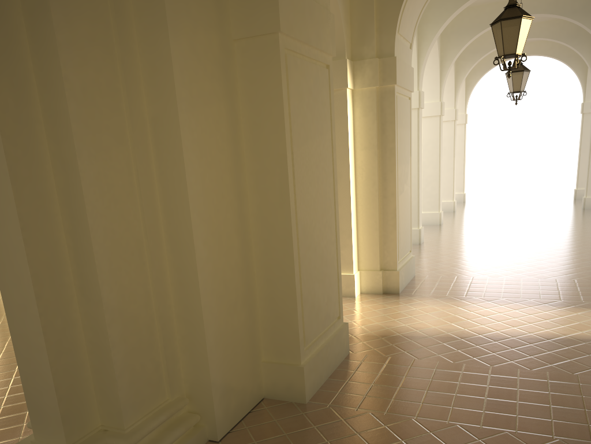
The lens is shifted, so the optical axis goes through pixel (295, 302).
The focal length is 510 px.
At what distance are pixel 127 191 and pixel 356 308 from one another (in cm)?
527

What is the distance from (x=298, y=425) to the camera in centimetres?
493

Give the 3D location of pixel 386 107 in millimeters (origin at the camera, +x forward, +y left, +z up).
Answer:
(8542, -1536, 3289)

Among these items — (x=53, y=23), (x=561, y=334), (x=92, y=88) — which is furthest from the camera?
(x=561, y=334)

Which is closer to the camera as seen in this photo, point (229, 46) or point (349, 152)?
point (229, 46)

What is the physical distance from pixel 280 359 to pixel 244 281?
96cm

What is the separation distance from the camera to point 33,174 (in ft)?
11.4

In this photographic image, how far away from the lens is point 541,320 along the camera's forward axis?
24.2ft

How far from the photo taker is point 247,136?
4837 millimetres

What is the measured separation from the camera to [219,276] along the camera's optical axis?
4602 millimetres

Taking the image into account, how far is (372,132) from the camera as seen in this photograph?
28.4 feet

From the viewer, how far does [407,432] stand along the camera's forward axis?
467 centimetres

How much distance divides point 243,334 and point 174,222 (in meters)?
1.38

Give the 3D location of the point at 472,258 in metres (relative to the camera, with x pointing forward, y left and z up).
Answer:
(11.86, -4.17, 1.05)

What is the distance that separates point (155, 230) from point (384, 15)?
6206 mm

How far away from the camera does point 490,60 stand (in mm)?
22158

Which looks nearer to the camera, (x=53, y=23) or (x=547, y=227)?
(x=53, y=23)

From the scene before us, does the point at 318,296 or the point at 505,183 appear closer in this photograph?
the point at 318,296

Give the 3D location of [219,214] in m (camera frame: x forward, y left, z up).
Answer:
(4.55, 0.68, 0.80)

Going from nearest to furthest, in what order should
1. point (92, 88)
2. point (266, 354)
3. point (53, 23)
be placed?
point (53, 23)
point (92, 88)
point (266, 354)

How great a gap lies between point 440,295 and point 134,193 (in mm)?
6325

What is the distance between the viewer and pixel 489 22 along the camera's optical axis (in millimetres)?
15305

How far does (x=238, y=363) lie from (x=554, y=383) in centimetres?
339
